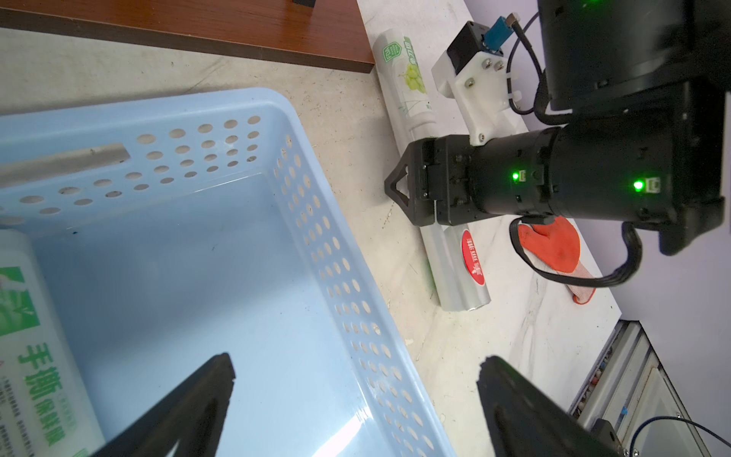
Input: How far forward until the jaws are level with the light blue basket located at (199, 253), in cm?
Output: Roughly 10.4cm.
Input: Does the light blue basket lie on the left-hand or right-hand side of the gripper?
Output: left
